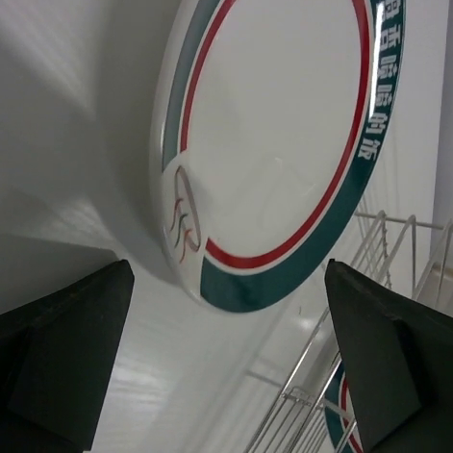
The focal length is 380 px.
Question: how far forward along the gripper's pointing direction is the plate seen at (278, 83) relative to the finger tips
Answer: 8.6cm forward.

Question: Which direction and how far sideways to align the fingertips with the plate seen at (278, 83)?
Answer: Maybe 2.5cm to the right.

